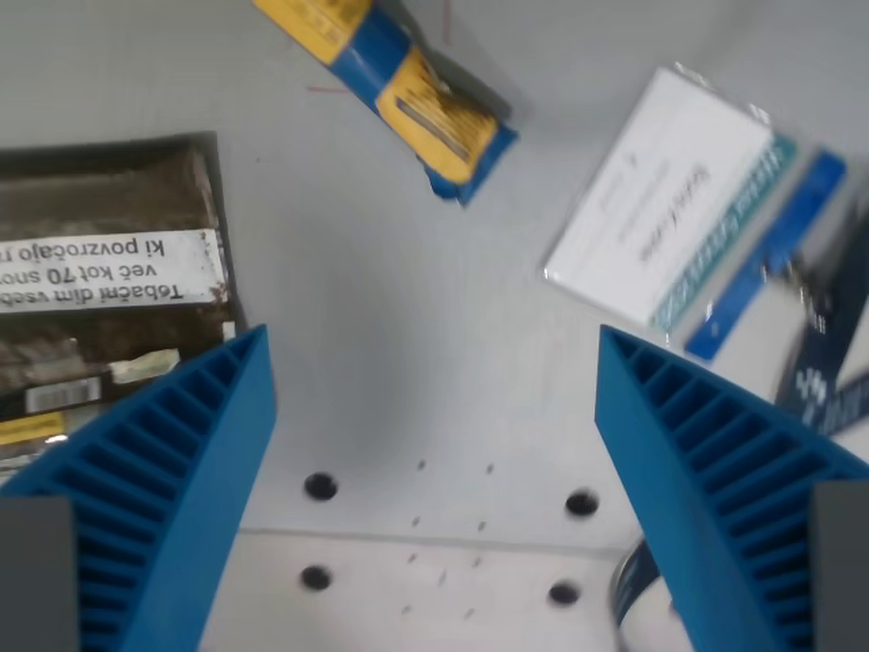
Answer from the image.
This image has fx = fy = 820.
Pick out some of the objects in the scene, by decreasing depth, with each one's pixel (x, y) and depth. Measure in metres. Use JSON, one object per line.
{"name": "dark blue lanyard", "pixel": [807, 390], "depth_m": 0.406}
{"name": "white name badge", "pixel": [664, 203], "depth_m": 0.375}
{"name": "yellow blue snack bar", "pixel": [458, 141], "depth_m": 0.334}

